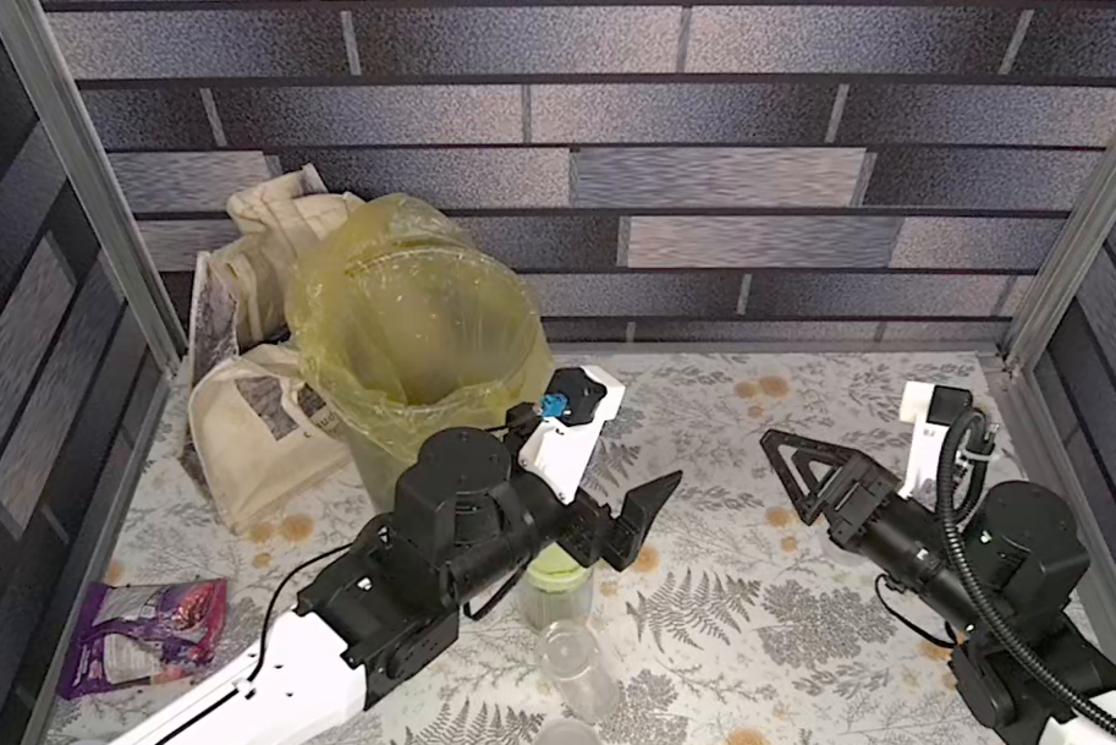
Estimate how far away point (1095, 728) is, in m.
0.53
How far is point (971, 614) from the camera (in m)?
0.62
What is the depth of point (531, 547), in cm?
61.7
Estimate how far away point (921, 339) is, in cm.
128.0
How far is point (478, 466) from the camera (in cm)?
53.9
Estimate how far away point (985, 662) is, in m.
0.59
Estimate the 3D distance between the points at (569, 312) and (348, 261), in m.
0.38
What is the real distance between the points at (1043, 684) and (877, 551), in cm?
15.2
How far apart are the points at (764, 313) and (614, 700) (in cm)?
59.4
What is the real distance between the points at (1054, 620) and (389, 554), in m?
0.45
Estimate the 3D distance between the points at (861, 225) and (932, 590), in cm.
63.8
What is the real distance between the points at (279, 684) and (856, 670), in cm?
65.8
